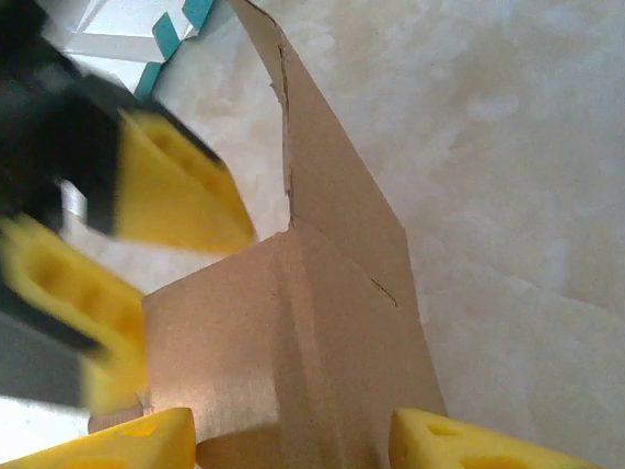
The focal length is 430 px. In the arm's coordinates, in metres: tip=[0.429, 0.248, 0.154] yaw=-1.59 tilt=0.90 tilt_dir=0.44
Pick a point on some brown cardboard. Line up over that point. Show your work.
Brown cardboard: pixel (292, 347)
Where the gripper would land: (294, 430)
Offset right in the picture ≈ 0.006 m
Offset up in the picture ≈ 0.016 m
Picture right, in the arm's axes = (cos(yaw), sin(yaw)) = (cos(-1.59), sin(-1.59)) = (-0.019, -1.000)
Picture up, in the arm's axes = (-sin(yaw), cos(yaw)) = (1.000, -0.019)
Move = offset right × picture right + offset up × picture up = 0.006 × (-0.019, -1.000) + 0.016 × (1.000, -0.019) = (0.016, -0.006) m
Target = tip + move = (0.429, 0.248) + (0.016, -0.006) = (0.445, 0.242) m
Distance to move = √(0.016² + (-0.006)²) = 0.017 m
Lined up already (within 0.02 m)? 0.017 < 0.02, so yes
